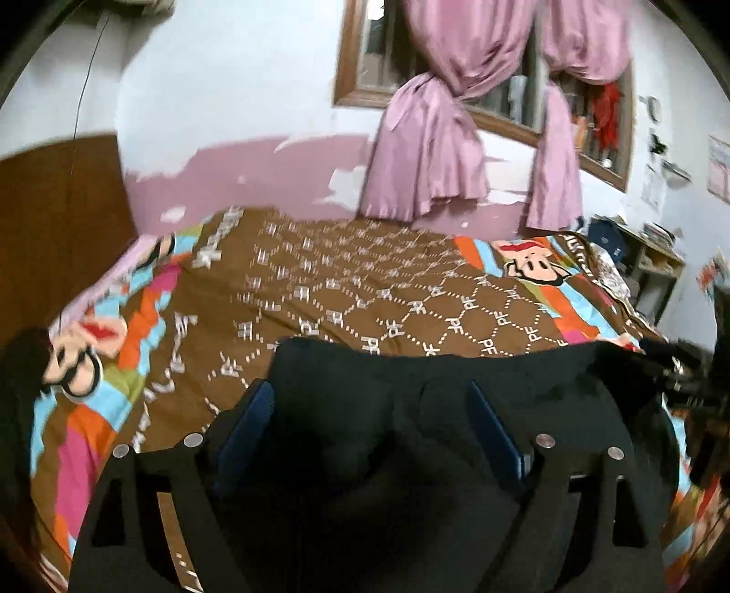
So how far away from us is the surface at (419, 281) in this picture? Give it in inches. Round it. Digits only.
23
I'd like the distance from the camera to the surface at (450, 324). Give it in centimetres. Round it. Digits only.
47
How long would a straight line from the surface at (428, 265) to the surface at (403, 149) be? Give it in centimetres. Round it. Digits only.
47
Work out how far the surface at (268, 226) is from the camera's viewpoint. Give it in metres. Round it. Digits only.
0.68
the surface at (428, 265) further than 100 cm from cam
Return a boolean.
false
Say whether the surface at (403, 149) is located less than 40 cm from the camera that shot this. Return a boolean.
false
